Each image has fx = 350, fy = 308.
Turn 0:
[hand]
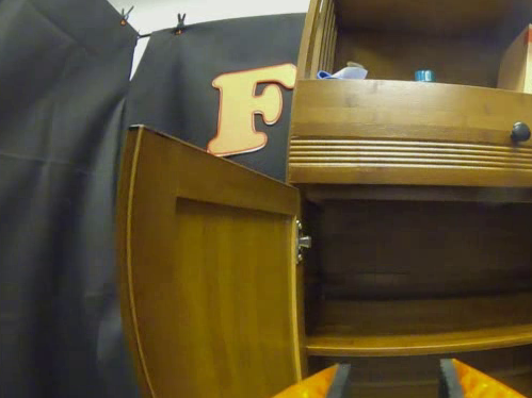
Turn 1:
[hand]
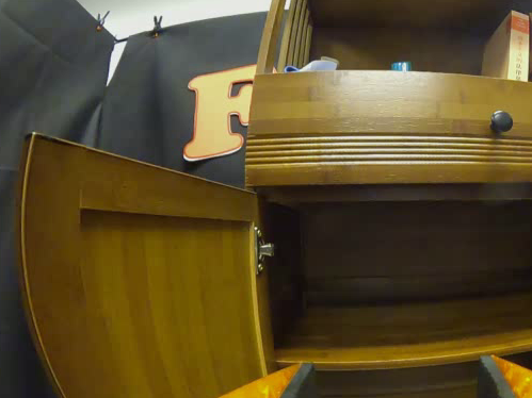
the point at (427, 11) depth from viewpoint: 65.8 cm
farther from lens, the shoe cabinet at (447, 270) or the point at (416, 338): the shoe cabinet at (447, 270)
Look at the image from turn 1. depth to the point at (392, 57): 74.9 cm
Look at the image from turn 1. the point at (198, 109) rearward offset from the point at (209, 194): 71.0 cm
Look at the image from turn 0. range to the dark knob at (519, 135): 31.5 cm
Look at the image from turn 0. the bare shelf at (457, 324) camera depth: 43.1 cm
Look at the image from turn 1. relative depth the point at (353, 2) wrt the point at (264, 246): 31.2 cm
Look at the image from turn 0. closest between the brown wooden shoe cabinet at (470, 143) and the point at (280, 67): the brown wooden shoe cabinet at (470, 143)
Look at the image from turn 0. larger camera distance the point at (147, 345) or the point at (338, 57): the point at (338, 57)
